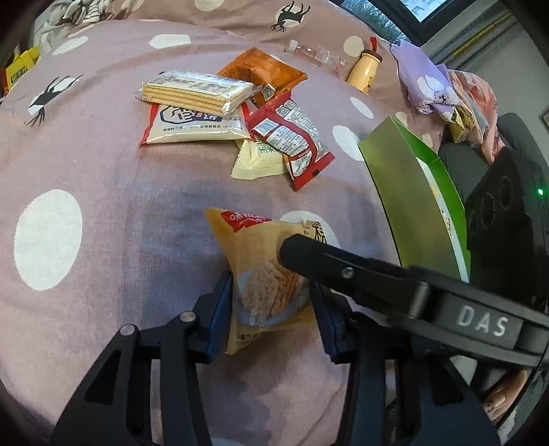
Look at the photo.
- the white packet at column 195, row 127 observed depth: 140 mm
- larger camera distance the yellow rice-cracker packet at column 264, row 268 or the wafer pack at column 195, row 91: The wafer pack
- range to the orange packet at column 260, row 72: 175 mm
- foreground pick, point column 105, row 259 vs point column 302, row 364: Point column 105, row 259
- nearer the camera, the red packet at column 291, row 133 or point column 125, row 165: Point column 125, row 165
- the pink spotted bed cover at column 119, row 212 distance from viewpoint: 107 mm
